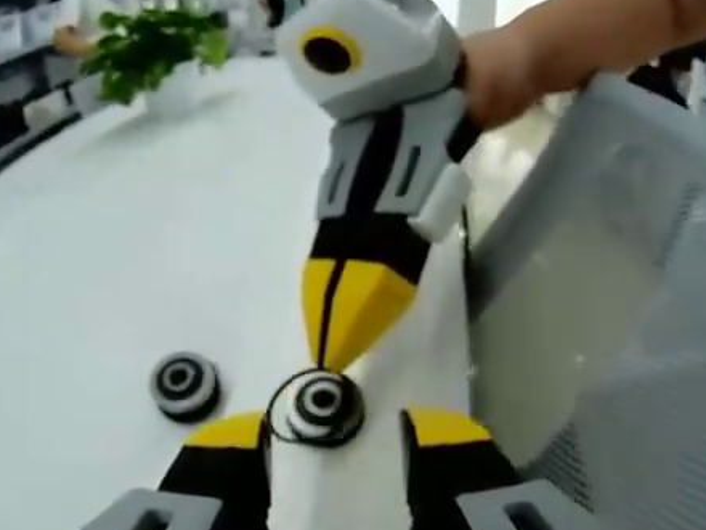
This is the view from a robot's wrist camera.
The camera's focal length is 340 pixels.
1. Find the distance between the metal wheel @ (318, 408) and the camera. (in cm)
16.6 cm
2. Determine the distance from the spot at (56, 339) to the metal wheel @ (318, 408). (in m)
0.234 m
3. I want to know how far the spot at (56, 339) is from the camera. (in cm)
20.3 cm
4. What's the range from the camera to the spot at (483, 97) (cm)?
15.5 cm
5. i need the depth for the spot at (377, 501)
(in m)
0.144 m
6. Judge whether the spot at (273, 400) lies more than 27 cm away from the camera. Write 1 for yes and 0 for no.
0
